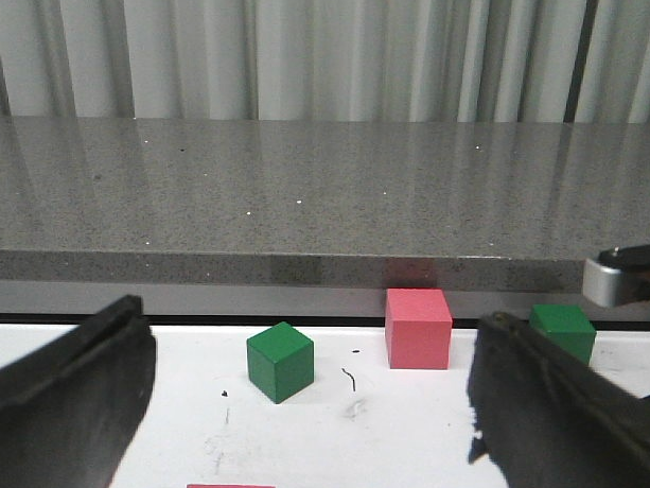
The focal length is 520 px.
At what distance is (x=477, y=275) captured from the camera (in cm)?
57.9

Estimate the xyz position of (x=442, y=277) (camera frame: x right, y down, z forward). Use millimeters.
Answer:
(131, 37, 582)

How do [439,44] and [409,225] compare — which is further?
[439,44]

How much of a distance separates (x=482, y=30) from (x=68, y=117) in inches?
36.24

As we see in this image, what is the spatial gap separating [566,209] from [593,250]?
0.401ft

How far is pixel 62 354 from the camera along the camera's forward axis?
78 mm

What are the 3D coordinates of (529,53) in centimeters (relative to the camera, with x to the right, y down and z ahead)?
(44.2, -41.1, 111.6)

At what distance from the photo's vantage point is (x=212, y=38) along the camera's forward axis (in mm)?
1081

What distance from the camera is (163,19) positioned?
42.25 inches

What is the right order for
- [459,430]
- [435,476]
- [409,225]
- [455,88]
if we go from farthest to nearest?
[455,88], [409,225], [459,430], [435,476]

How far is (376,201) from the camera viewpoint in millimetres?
717

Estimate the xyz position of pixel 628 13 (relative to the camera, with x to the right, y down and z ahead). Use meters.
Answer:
(0.625, -0.476, 1.062)

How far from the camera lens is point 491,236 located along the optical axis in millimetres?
614

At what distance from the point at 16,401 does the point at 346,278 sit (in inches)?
20.68

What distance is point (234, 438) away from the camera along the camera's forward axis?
0.47m

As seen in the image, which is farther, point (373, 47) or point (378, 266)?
point (373, 47)

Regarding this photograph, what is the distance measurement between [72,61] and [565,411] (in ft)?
4.06

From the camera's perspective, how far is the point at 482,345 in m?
0.10

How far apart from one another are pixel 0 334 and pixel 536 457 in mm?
656

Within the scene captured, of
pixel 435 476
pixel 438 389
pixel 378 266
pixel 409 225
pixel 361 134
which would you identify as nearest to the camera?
pixel 435 476

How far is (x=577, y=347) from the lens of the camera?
0.53 metres

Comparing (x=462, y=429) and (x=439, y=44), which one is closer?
(x=462, y=429)

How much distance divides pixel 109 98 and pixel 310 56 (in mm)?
455
